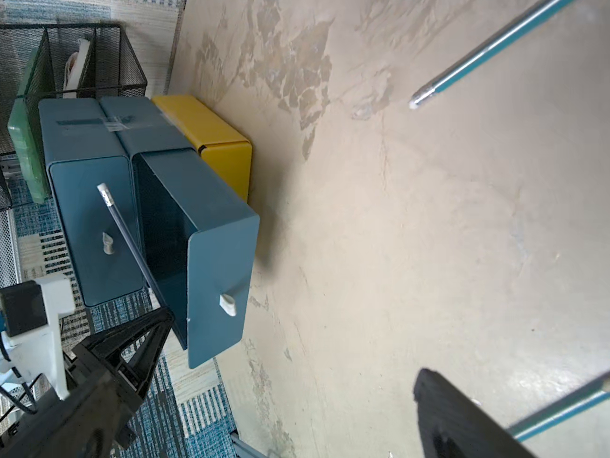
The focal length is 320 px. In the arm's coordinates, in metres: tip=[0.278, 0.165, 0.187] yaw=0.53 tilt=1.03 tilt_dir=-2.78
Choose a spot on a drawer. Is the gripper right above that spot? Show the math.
Drawer: pixel (220, 246)
Where the gripper would land: (527, 255)
Offset right in the picture ≈ -0.178 m
Offset up in the picture ≈ -0.036 m, after correcting for the viewing angle (in raw pixels, the point is above the landing spot)
Picture right, in the arm's axes = (cos(yaw), sin(yaw)) = (cos(0.53), sin(0.53)) = (0.863, 0.506)
Picture up, in the arm's axes = (-sin(yaw), cos(yaw)) = (-0.506, 0.863)
Move = offset right * picture right + offset up * picture up = -0.178 * (0.863, 0.506) + (-0.036) * (-0.506, 0.863) = (-0.135, -0.121) m
New position = tip + move = (0.278, 0.165) + (-0.135, -0.121) = (0.143, 0.044) m
Length of the move = sqrt((-0.135)^2 + (-0.121)^2) = 0.181 m
Lined up (within 0.02 m)? 0.181 >= 0.02, so no
